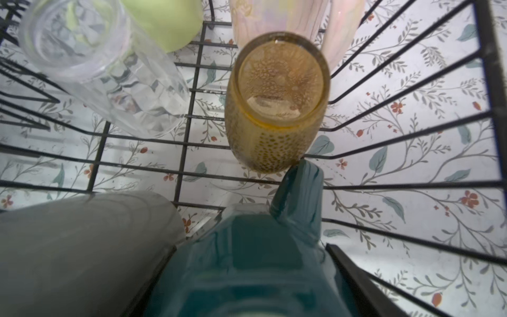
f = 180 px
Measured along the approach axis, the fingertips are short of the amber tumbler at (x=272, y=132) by 0.021 meters.
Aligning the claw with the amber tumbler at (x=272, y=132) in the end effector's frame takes 0.009 meters to the right and 0.058 meters up.
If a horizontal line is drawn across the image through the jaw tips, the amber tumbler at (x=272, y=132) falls above it.
